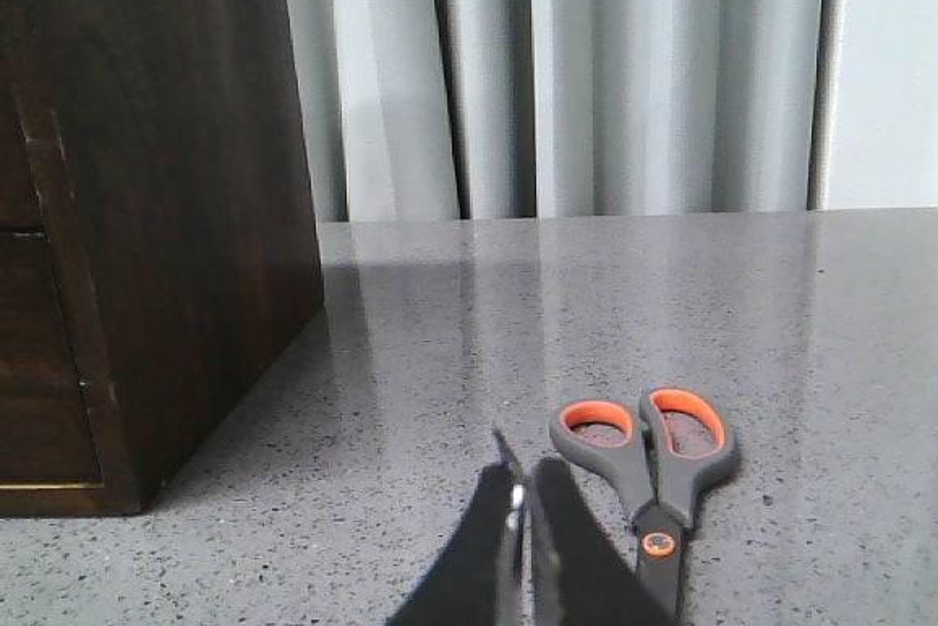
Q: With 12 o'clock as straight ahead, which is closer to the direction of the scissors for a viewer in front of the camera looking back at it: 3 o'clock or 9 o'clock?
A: 9 o'clock
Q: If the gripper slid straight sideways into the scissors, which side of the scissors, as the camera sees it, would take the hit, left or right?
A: left
